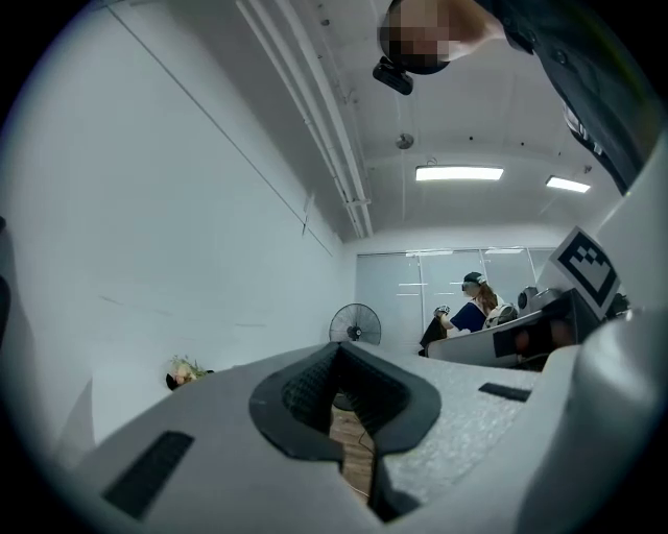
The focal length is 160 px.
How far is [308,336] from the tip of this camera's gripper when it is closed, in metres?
1.764

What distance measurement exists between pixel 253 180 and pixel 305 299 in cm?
124.4

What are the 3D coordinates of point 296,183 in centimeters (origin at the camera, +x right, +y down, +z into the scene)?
(-44.3, -92.7, 163.0)

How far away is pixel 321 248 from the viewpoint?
2.173 metres

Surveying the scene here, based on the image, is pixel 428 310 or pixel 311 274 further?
pixel 428 310

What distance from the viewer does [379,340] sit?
1.956 meters

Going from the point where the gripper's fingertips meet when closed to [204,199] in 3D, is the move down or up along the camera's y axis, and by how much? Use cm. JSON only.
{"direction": "up", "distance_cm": 41.6}

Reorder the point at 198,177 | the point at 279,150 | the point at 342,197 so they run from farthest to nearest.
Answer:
the point at 342,197
the point at 279,150
the point at 198,177

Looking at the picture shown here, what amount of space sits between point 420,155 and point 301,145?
72.36 inches

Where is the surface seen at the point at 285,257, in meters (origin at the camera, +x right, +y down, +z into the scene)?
(-0.467, -0.074, 1.408)

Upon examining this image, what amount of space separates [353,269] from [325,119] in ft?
7.297

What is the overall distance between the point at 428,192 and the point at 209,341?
3934 millimetres

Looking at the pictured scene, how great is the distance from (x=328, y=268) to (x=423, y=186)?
7.178 feet

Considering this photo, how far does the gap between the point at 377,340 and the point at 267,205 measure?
2.027 metres

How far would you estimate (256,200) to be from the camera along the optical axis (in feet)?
3.520

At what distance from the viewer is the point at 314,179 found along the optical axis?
206.3cm

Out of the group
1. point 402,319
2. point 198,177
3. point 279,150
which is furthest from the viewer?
point 402,319

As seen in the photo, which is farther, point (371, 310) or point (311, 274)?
point (371, 310)

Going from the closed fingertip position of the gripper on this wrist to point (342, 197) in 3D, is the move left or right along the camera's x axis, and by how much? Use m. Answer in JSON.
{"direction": "right", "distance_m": 0.081}

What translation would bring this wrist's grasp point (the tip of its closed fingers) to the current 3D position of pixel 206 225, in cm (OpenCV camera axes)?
(-72.4, -27.0, 60.0)

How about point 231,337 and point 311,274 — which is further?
point 311,274

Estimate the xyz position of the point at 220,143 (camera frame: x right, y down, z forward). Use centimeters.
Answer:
(-74.0, -78.3, 72.1)

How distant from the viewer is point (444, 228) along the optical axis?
8.247 feet

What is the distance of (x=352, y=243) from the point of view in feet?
9.876

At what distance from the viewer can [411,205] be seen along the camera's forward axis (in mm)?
2894

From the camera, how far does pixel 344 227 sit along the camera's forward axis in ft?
10.498

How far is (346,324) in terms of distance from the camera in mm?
2162
